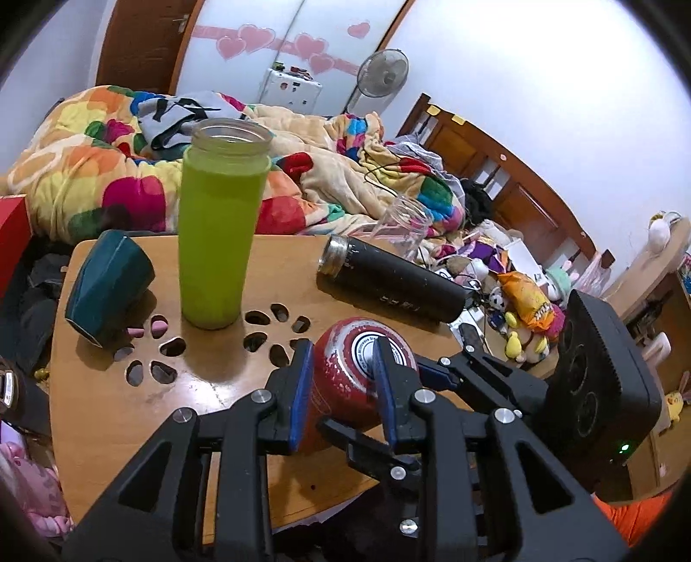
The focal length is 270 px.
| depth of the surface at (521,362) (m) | 0.772 |
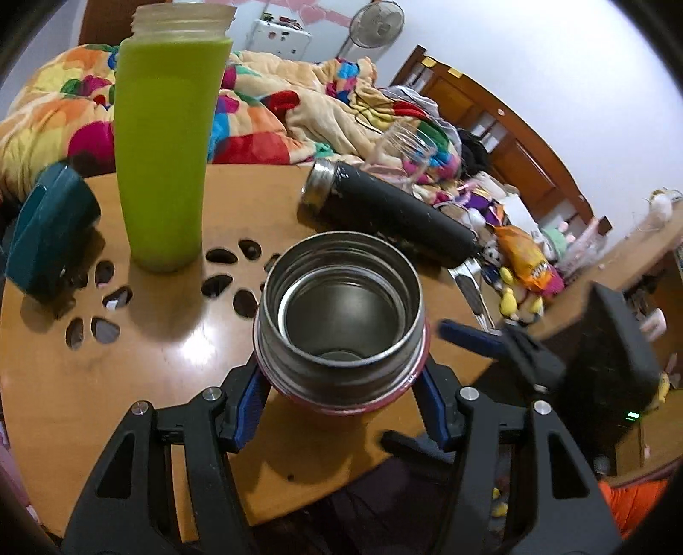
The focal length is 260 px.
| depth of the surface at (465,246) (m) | 0.301 |
